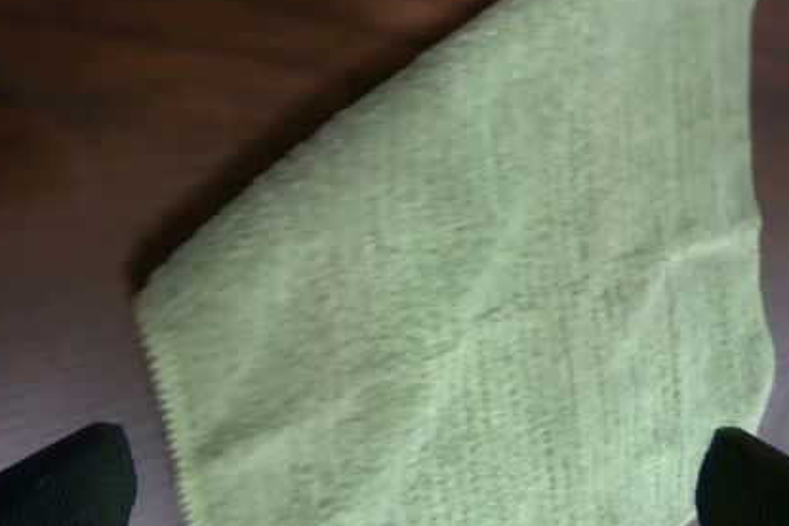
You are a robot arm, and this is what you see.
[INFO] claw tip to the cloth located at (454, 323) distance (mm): 120
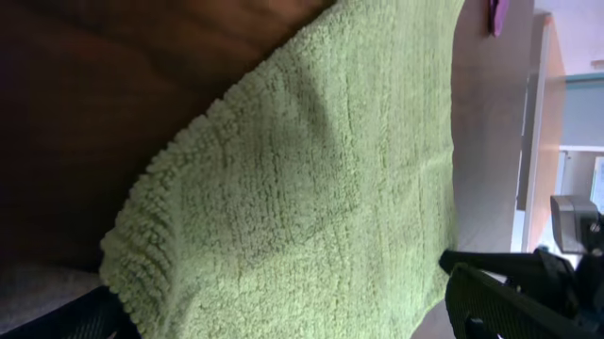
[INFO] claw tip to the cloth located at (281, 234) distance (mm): 39
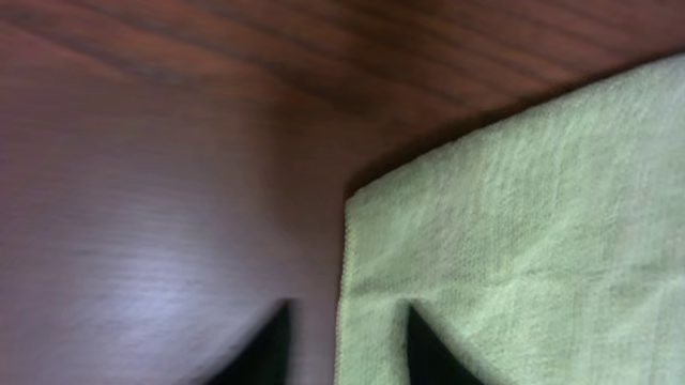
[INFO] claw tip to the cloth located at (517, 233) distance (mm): 141
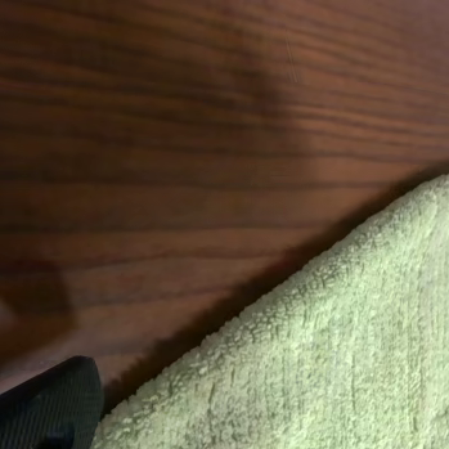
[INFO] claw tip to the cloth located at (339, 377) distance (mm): 86
